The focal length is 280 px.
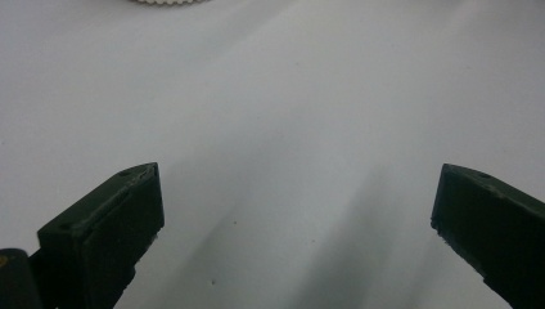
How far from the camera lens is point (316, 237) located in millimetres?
124

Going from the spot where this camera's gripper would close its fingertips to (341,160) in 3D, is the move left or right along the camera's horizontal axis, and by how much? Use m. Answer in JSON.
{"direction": "right", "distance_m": 0.026}

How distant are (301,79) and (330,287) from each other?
0.120 meters

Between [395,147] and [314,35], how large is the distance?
102mm

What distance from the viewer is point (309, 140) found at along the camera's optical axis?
5.97 inches

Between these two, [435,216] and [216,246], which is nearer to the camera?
[435,216]

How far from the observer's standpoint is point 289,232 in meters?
0.125

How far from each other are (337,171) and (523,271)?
0.085 m

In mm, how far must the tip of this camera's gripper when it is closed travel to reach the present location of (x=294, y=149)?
36

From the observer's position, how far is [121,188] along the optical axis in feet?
0.232

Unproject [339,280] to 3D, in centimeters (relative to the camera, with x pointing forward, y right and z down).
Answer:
(11.5, 2.8, 5.2)

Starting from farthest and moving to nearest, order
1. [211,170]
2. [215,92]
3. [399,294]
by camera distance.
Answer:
[215,92] > [211,170] > [399,294]

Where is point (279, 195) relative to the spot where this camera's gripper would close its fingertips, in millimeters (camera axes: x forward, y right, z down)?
(20, -6, 12)

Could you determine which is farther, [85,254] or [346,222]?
[346,222]

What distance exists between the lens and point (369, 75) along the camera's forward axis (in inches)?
7.15

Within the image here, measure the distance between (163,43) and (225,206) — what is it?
12.4cm

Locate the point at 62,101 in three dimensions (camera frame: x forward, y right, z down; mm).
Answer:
(155, -118, -30)

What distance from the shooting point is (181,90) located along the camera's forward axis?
164 millimetres

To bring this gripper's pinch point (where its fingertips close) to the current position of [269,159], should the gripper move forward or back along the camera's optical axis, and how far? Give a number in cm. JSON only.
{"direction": "forward", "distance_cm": 3.0}

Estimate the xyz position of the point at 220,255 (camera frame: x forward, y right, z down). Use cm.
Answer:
(11.8, -2.2, 4.3)

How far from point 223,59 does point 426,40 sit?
150 millimetres

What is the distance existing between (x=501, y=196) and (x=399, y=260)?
0.213 ft

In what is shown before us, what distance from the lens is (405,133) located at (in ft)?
0.520

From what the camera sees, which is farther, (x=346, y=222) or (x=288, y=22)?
(x=288, y=22)

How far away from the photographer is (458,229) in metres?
0.079

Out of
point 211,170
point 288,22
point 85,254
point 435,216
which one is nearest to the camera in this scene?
point 85,254

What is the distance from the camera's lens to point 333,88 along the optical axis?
174 millimetres
